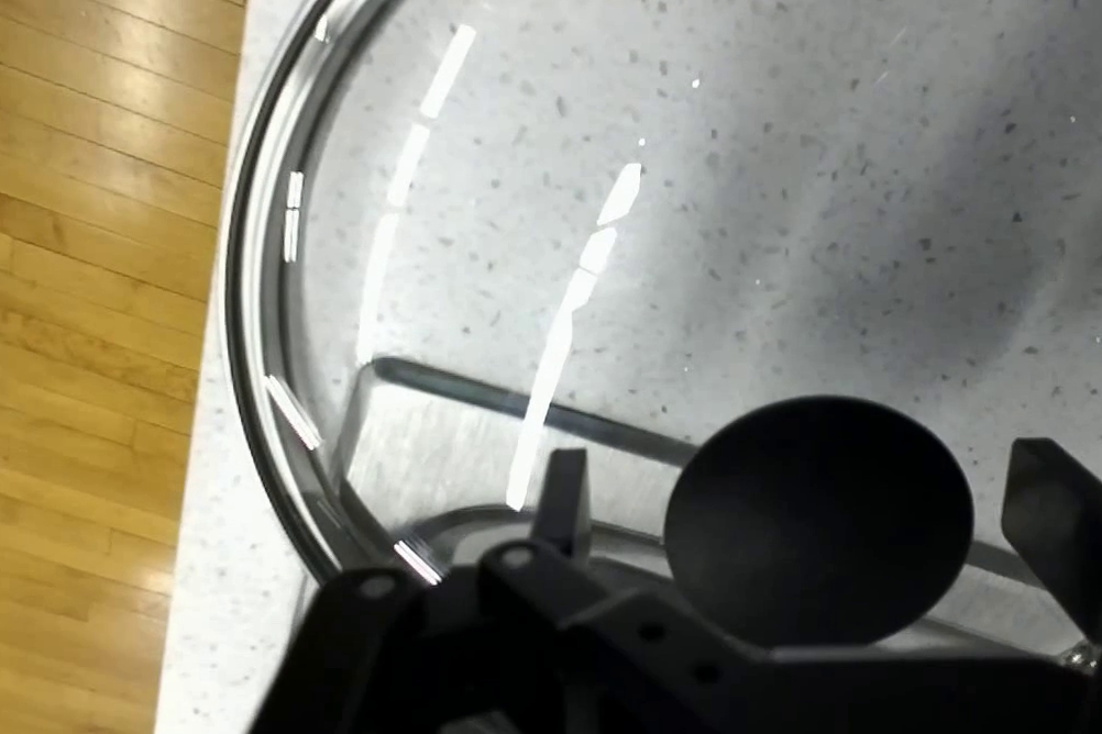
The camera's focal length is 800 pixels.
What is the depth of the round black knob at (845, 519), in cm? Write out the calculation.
Real span ≈ 5.7 cm
Endpoints: (664, 524), (973, 517)
Apparent span = √((973 − 664)² + (524 − 517)²) = 309 px
Depth = focal length × real span / apparent span = 800 × 5.7 / 309 = 14.8 cm
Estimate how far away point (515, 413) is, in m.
0.22
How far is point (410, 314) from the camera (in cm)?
21.0
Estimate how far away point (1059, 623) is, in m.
0.25
